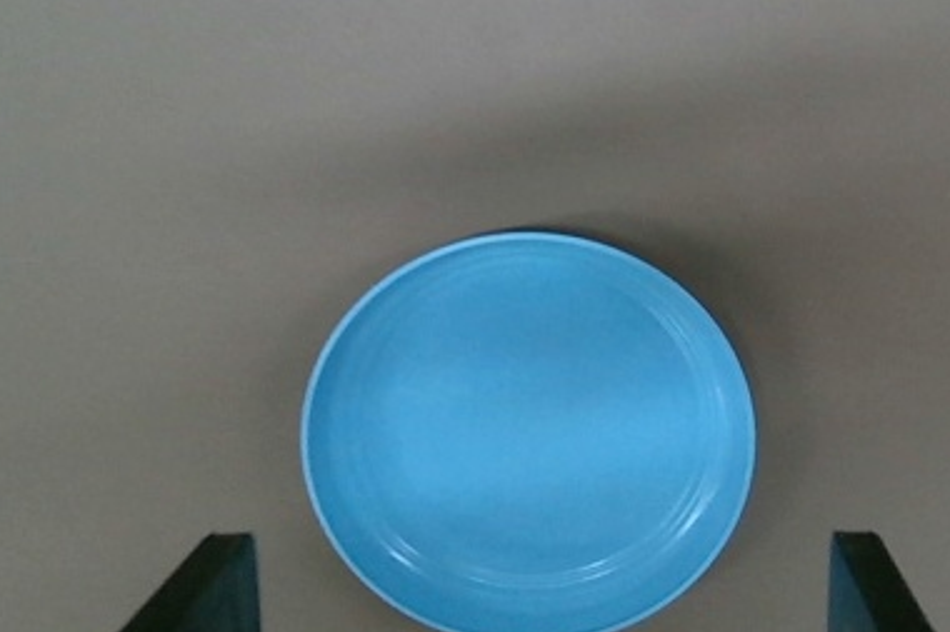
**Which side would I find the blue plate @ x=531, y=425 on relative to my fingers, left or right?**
left

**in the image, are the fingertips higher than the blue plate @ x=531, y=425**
no

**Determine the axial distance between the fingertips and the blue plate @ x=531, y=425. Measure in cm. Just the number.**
27.1

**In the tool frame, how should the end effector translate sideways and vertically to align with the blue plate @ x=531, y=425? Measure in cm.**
2.5 left, 7.0 down

